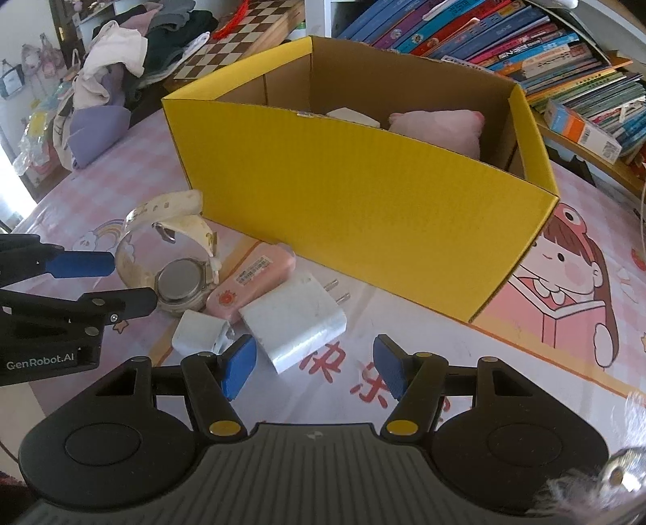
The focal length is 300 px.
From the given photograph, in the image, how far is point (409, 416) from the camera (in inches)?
2.37

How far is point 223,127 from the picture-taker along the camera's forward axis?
6.28 inches

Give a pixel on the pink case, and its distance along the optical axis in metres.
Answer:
[252, 287], 0.194 metres

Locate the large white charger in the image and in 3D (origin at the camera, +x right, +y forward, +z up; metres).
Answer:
(295, 323), at (-0.010, 0.170, -0.031)

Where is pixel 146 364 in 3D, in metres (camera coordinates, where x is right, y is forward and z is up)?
(-0.050, 0.077, -0.029)

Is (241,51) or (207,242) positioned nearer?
(207,242)

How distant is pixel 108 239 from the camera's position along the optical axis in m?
0.252

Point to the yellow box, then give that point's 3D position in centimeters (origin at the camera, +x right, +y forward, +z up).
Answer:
(363, 210), at (2.7, 16.0, 3.2)

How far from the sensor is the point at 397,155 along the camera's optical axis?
12.4cm

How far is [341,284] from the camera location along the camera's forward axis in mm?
215

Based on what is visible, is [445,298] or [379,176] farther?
[445,298]

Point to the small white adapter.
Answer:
[200, 333]

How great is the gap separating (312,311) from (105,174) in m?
0.356

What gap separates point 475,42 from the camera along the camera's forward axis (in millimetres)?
339

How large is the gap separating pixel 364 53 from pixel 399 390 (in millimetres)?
324

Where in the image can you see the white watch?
(170, 259)

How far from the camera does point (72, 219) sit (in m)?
0.277

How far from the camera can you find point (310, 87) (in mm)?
324

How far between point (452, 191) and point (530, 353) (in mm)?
147

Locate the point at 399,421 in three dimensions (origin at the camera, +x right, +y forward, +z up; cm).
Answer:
(1.9, 5.8, -3.4)

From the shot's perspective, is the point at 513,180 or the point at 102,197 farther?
the point at 102,197

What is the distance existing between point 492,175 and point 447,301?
99 mm

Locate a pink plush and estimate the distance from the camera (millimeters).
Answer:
(440, 129), 223 millimeters
